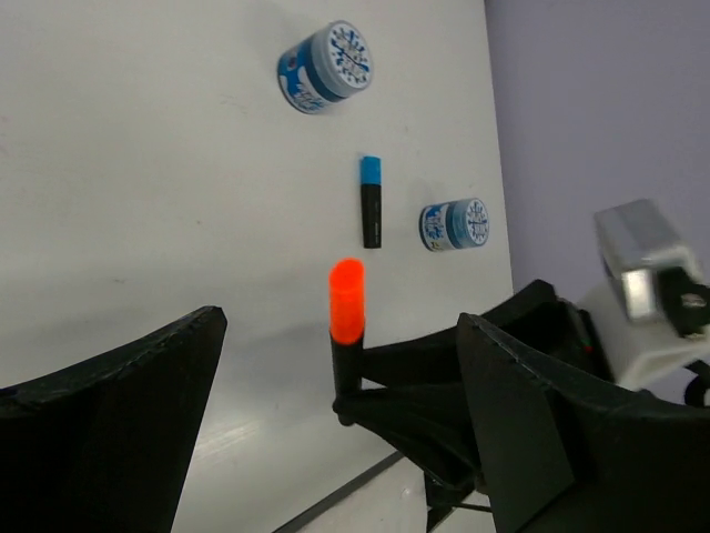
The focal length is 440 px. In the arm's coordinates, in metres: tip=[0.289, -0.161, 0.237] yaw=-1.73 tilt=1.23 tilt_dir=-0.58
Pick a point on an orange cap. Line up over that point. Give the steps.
Orange cap: pixel (346, 280)
Spot straight below the gripper: (104, 327)
Gap right in the image ≈ 0.032 m
Gap up in the image ≈ 0.018 m
Image right, in the arm's axes = (cos(yaw), sin(yaw)) = (cos(-1.73), sin(-1.73)) = (-0.159, -0.987)
Image up, in the arm's axes = (-sin(yaw), cos(yaw)) = (0.987, -0.159)
Move = gap right × image right + gap up × image up = 0.032 × (-0.159, -0.987) + 0.018 × (0.987, -0.159) = (0.013, -0.034) m
Target = tip + move = (0.289, -0.161) + (0.013, -0.034) = (0.302, -0.195) m
Length of the move = √(0.013² + (-0.034)²) = 0.036 m
Lined up already (within 0.02 m)? 0.036 ≥ 0.02, so no
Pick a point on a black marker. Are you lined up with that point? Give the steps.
Black marker: pixel (371, 167)
Spot straight below the gripper: (104, 327)
Gap right in the image ≈ 0.256 m
Gap up in the image ≈ 0.187 m
Image right, in the arm's axes = (cos(yaw), sin(yaw)) = (cos(-1.73), sin(-1.73)) = (-0.159, -0.987)
Image up, in the arm's axes = (-sin(yaw), cos(yaw)) = (0.987, -0.159)
Move = gap right × image right + gap up × image up = 0.256 × (-0.159, -0.987) + 0.187 × (0.987, -0.159) = (0.144, -0.282) m
Target = tip + move = (0.289, -0.161) + (0.144, -0.282) = (0.433, -0.443) m
Length of the move = √(0.144² + (-0.282)²) = 0.317 m
Lined up (within 0.02 m)? 0.317 ≥ 0.02, so no
